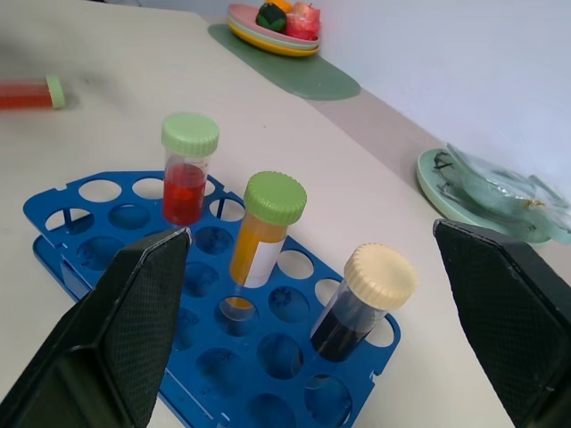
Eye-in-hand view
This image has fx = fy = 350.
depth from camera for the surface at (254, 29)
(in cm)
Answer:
65.7 centimeters.
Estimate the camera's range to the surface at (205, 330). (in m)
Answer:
0.200 meters.
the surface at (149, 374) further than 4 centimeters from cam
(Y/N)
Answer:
Y.
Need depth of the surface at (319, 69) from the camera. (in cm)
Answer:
71.5 centimeters.
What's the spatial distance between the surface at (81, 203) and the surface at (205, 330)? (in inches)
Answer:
5.0 inches.
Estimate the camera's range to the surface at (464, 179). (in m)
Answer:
0.432 meters.
